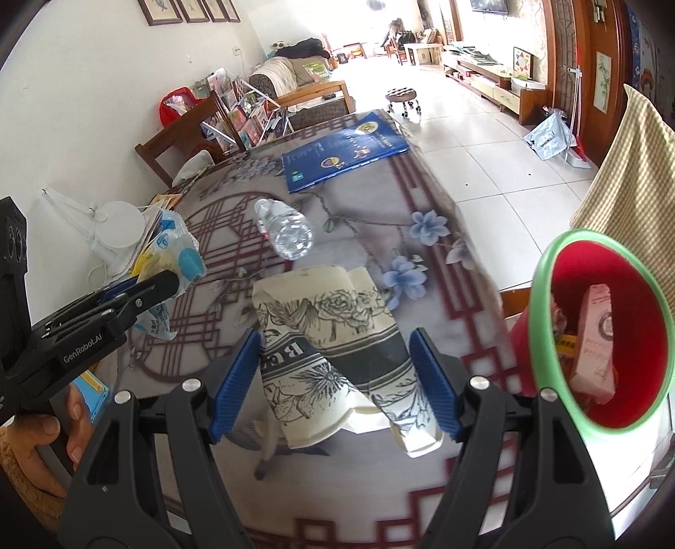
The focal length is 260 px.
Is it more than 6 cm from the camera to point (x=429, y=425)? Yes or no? yes
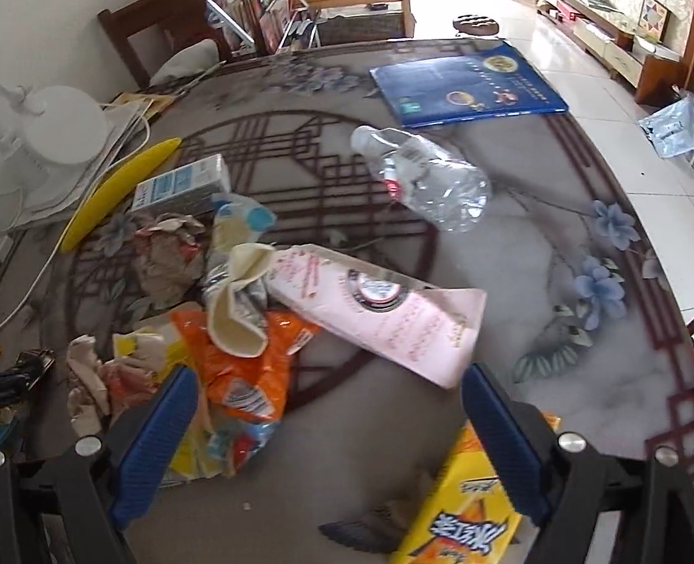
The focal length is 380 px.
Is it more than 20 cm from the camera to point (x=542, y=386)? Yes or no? yes
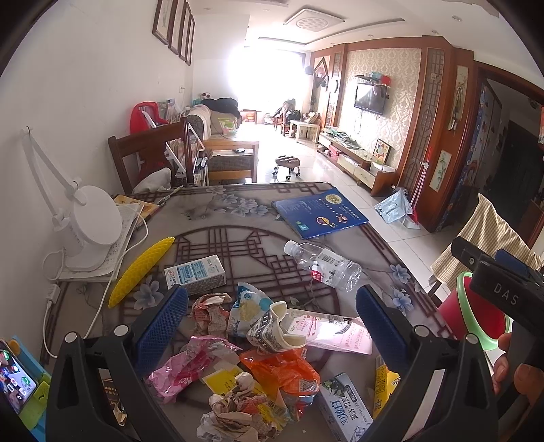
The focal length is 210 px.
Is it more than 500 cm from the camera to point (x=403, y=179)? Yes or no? no
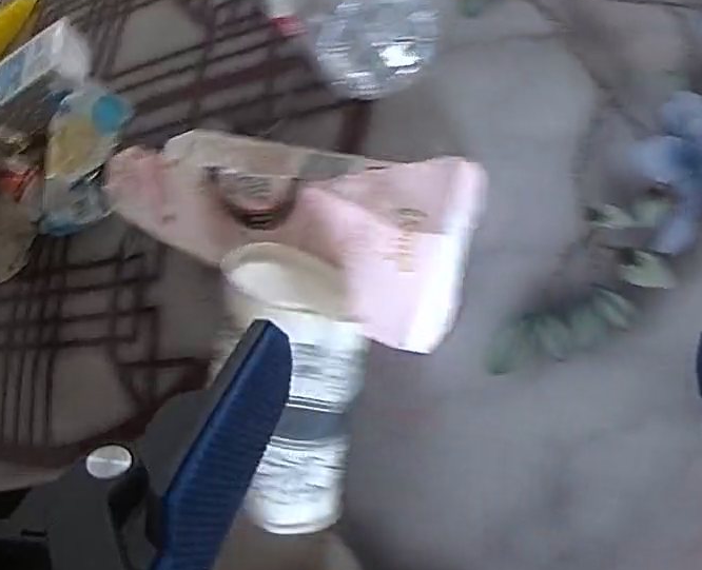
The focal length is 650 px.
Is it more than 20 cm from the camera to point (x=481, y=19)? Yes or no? yes
